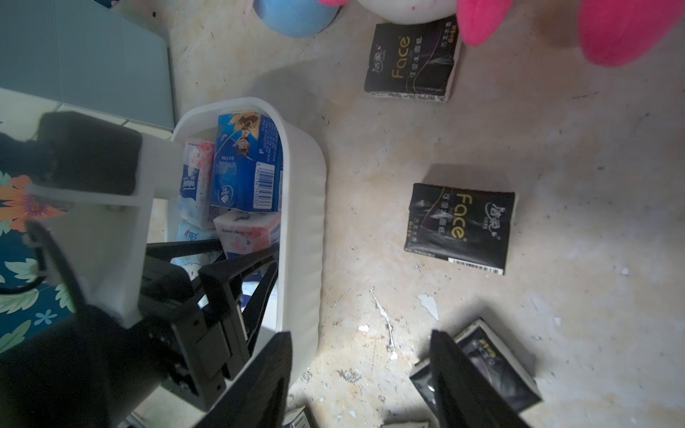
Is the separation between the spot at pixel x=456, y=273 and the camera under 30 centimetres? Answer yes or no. Yes
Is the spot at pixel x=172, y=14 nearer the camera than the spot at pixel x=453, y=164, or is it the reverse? The spot at pixel x=453, y=164
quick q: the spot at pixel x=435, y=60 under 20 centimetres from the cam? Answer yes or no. Yes
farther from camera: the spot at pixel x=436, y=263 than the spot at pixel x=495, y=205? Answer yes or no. Yes
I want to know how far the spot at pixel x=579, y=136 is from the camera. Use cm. Around 14.1 centimetres
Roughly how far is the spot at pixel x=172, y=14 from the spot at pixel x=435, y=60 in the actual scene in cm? Around 41.4 centimetres
